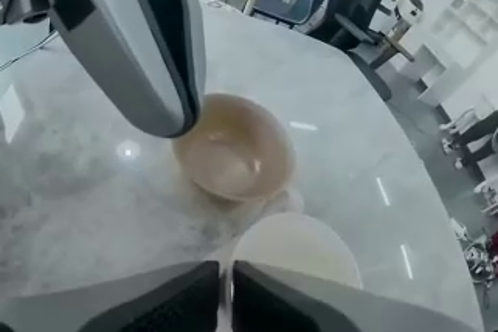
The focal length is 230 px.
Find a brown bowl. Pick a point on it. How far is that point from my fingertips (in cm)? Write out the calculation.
Where the fingertips would meet: at (214, 258), depth: about 10.7 cm
Brown bowl: at (238, 152), depth: about 25.2 cm
Ahead = object depth - fingertip depth = 25.2 - 10.7 = 14.5 cm
Right of the fingertips: about 1.6 cm
Down from the fingertips: about -4.8 cm
Straight-line distance = sqrt(ahead^2 + right^2 + down^2) = sqrt(14.5^2 + 1.6^2 + (-4.8)^2) = 15.4 cm
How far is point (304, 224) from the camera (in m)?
0.14
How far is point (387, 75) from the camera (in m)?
2.85
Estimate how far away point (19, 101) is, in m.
0.20
